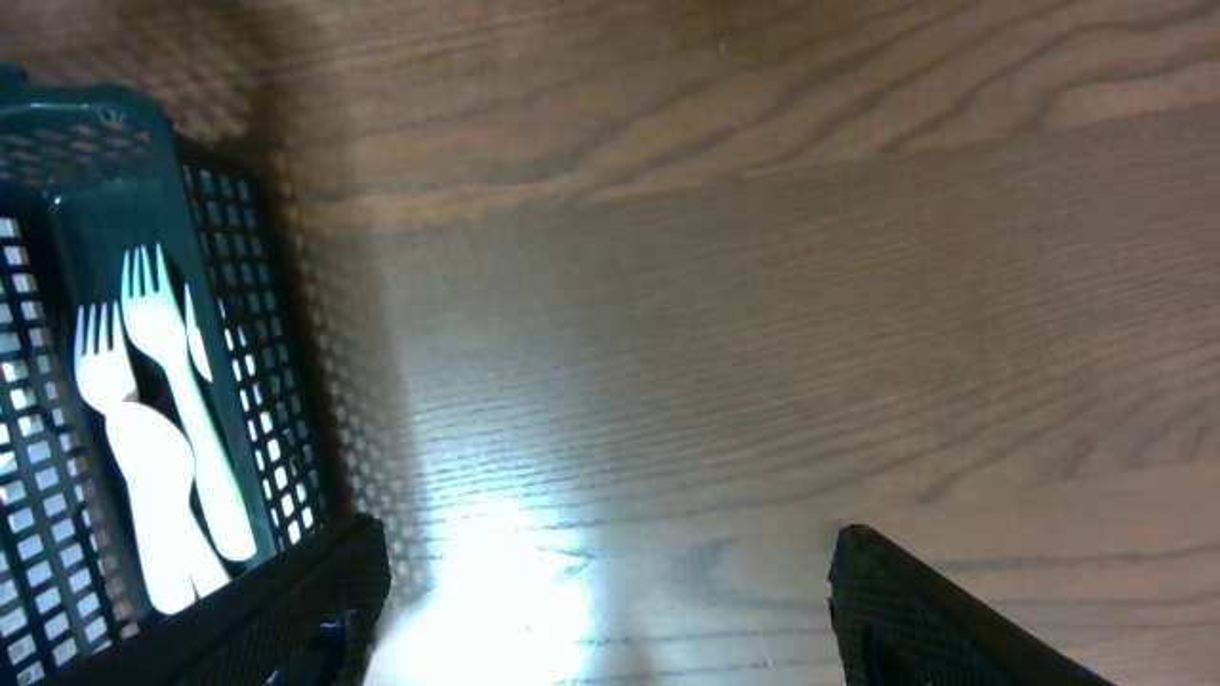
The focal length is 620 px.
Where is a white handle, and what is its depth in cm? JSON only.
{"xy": [222, 504], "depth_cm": 30.0}
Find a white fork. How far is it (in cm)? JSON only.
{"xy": [149, 307], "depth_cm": 28.4}
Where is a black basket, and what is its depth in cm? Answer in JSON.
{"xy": [111, 187], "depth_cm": 28.4}
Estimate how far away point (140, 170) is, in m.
0.277
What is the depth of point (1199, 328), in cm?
30.9
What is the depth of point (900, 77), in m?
0.289
